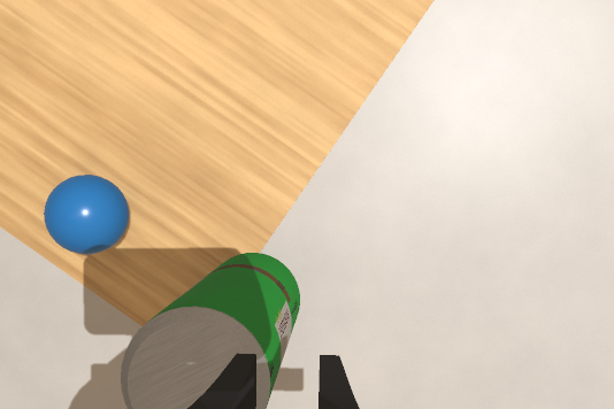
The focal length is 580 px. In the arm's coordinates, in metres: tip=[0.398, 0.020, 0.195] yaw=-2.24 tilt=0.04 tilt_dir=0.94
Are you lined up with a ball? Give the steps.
Ball: at (86, 214)
Going straight down, the gripper lands at: (316, 277)
Offset right in the picture ≈ -0.114 m
Offset up in the picture ≈ 0.037 m
Picture right, in the arm's axes = (cos(yaw), sin(yaw)) = (cos(-2.24), sin(-2.24)) = (-0.620, -0.784)
Picture up, in the arm's axes = (-sin(yaw), cos(yaw)) = (0.784, -0.620)
Move = offset right × picture right + offset up × picture up = -0.114 × (-0.620, -0.784) + 0.037 × (0.784, -0.620) = (0.100, 0.066) m
Goal = tip + move = (0.398, 0.020) + (0.100, 0.066) = (0.498, 0.086) m
Distance to move = √(0.100² + 0.066²) = 0.120 m
Lined up (within 0.02 m)? 0.120 ≥ 0.02, so no
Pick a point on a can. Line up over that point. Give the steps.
Can: at (210, 338)
Going straight down, the gripper lands at: (316, 277)
Offset right in the picture ≈ -0.029 m
Offset up in the picture ≈ 0.005 m (measured in the arm's xy plane; from this camera angle, the point appears below the landing spot)
Picture right, in the arm's axes = (cos(yaw), sin(yaw)) = (cos(-2.24), sin(-2.24)) = (-0.620, -0.784)
Picture up, in the arm's axes = (-sin(yaw), cos(yaw)) = (0.784, -0.620)
Move = offset right × picture right + offset up × picture up = -0.029 × (-0.620, -0.784) + 0.005 × (0.784, -0.620) = (0.022, 0.020) m
Goal = tip + move = (0.398, 0.020) + (0.022, 0.020) = (0.420, 0.040) m
Distance to move = √(0.022² + 0.020²) = 0.030 m
Lined up already (within 0.02 m)? 0.030 ≥ 0.02, so no
